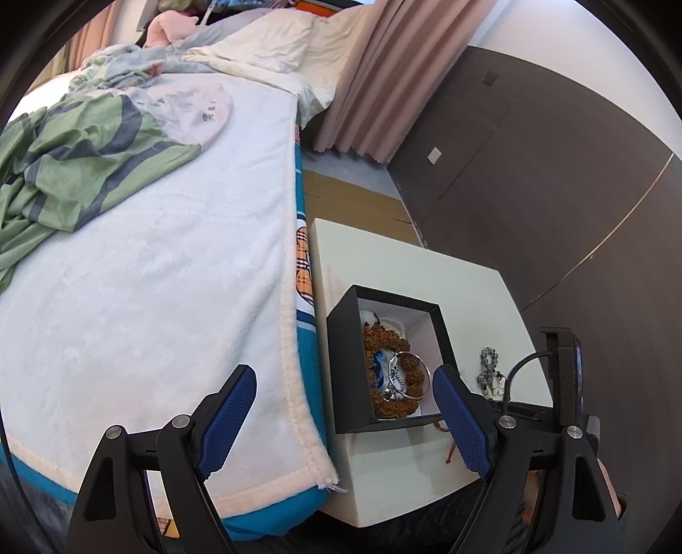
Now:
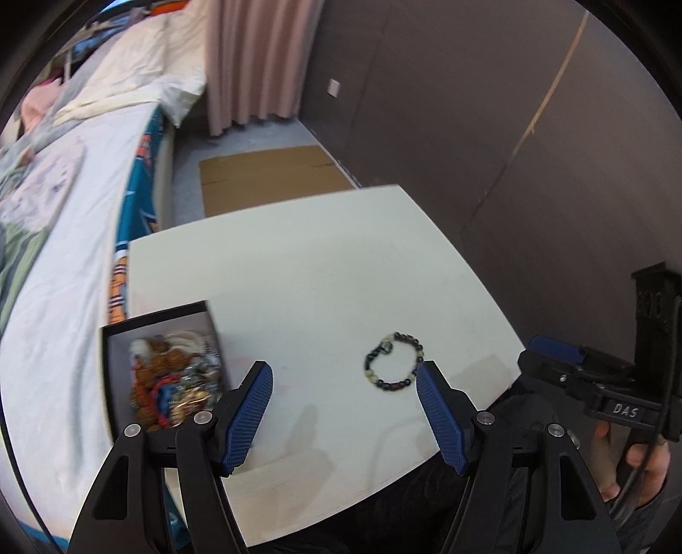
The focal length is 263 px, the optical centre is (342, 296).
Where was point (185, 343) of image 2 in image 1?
[396, 330]
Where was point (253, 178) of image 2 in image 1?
[342, 207]
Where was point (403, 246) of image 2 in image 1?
[502, 317]
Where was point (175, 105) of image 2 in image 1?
[308, 108]
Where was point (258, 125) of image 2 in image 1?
[353, 159]
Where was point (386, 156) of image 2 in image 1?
[463, 235]
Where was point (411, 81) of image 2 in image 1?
[508, 181]
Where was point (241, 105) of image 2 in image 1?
[347, 134]
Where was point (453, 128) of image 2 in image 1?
[530, 235]
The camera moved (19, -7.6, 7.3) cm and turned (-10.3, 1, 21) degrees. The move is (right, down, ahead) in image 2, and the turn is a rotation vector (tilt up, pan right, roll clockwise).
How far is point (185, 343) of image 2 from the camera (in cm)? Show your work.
Match in image 1: (396, 330)
Lens distortion: too large to triangulate
Depth ≈ 19.8 cm
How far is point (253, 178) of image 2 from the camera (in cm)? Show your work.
Match in image 1: (342, 207)
Lens distortion: too large to triangulate
Depth ≈ 106.2 cm
